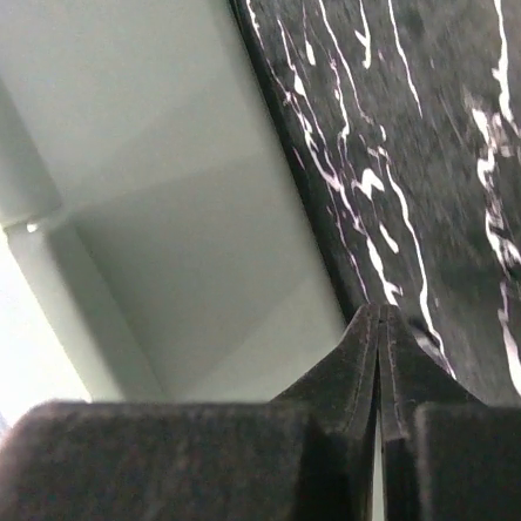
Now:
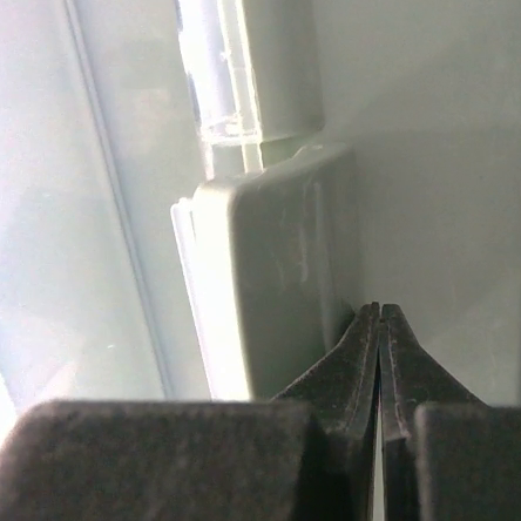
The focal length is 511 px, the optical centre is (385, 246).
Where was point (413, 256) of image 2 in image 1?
[187, 283]
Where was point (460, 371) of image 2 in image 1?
[279, 370]
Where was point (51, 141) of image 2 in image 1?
out of view
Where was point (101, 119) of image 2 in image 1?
out of view
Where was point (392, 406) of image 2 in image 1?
on the gripper
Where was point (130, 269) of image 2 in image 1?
out of view
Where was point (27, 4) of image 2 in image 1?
out of view
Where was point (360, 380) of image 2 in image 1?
on the gripper
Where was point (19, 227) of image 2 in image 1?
out of view
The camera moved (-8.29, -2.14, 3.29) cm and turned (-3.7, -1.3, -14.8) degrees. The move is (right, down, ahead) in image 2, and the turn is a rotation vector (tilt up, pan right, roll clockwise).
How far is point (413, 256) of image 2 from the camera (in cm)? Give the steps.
Match in image 1: (187, 283)
Lens distortion: small
Corrected for the turn = (187, 283) rotated by (3.7, 1.3, 14.8) degrees = (201, 200)
Parallax in x = 201 - 413 = -212 px
Pixels from centre = 201 - 385 = -184 px
Depth = (focal length * move right - pixels from centre * move ahead) / parallax = (511 * (-8.29) - (-184) * 3.29) / (-212) = (-4236.19 - (-605.36)) / (-212) = -3630.83 / (-212) = 17.1 cm
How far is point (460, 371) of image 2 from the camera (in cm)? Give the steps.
Match in image 1: (279, 370)
Lens distortion: small
Corrected for the turn = (279, 370) rotated by (3.7, 1.3, 14.8) degrees = (269, 306)
Parallax in x = 269 - 460 = -191 px
Pixels from centre = 269 - 385 = -116 px
Depth = (focal length * move right - pixels from centre * move ahead) / parallax = (511 * (-8.29) - (-116) * 3.29) / (-191) = (-4236.19 - (-381.64)) / (-191) = -3854.55 / (-191) = 20.2 cm
